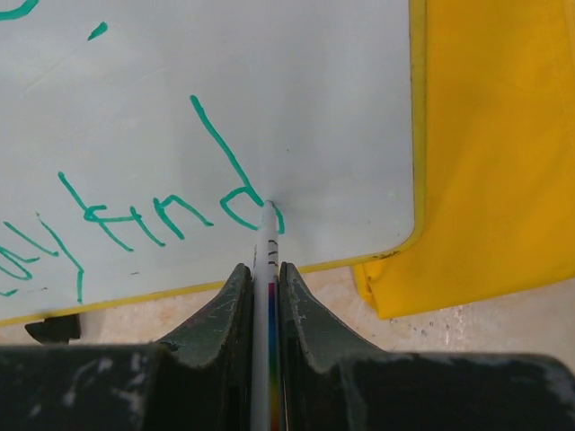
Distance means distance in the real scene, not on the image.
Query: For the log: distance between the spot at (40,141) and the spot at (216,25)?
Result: My estimate is 100 millimetres.
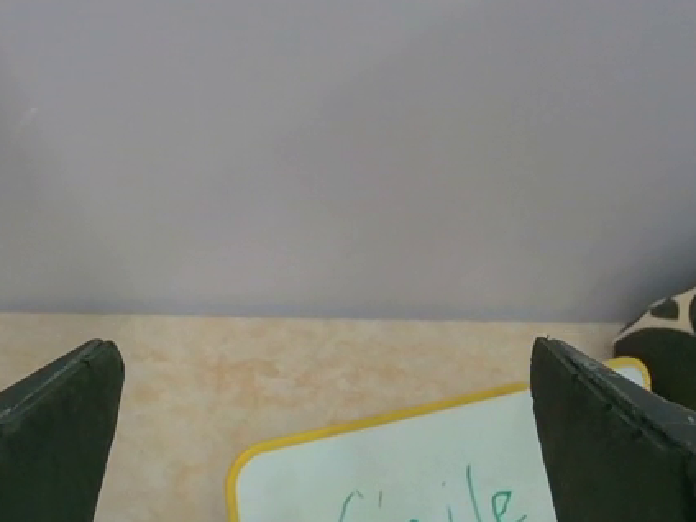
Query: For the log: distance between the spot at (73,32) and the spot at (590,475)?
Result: My estimate is 606 millimetres.
